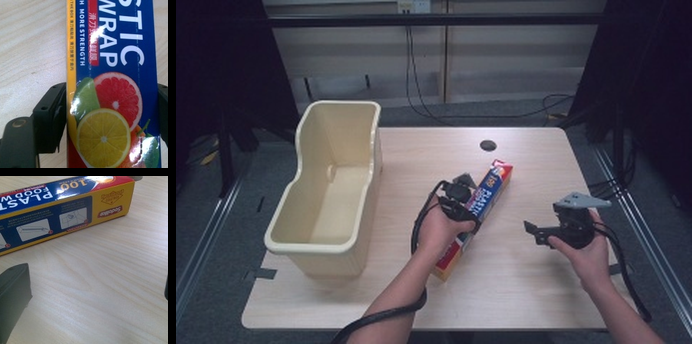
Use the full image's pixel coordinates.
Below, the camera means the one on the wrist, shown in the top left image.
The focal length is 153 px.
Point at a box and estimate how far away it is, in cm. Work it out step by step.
Pixel: (113, 63)
Endpoints: (67, 83), (156, 83)
Size in the image = 156 − 67 = 89 px
Real size ≈ 4.5 cm
Distance = focal length × real size ÷ size in the image = 153 × 4.5 ÷ 89 = 7.7 cm
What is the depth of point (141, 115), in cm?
7.4
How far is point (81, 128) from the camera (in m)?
0.070
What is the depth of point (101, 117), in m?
0.071
